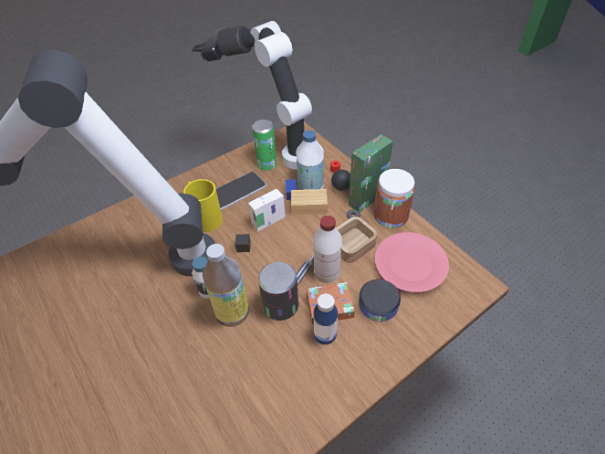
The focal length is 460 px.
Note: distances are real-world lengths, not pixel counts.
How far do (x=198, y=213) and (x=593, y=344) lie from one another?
1.436 m

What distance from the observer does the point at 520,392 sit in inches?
57.27

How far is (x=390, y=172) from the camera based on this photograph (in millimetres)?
1041

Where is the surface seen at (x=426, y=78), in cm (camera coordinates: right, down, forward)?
(73.8, -88.3, 266.2)

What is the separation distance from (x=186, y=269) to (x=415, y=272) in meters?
0.498

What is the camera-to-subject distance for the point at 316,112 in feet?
8.075

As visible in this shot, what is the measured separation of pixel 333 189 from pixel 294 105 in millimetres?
235

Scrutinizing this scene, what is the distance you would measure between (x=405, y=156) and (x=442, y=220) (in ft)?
1.410

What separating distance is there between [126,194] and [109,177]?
153mm

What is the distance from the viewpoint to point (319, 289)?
3.128 ft

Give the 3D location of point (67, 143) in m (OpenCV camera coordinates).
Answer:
(-1.164, -0.415, 2.338)

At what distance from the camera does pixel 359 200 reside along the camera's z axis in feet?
3.580

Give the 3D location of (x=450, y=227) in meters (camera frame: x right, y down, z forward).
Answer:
(0.630, 0.000, 1.914)

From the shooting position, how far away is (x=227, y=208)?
3.766ft

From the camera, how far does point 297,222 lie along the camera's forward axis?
3.648 feet

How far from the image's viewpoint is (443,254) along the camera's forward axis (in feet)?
3.328

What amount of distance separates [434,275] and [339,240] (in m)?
0.240

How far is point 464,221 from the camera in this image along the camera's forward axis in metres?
1.931
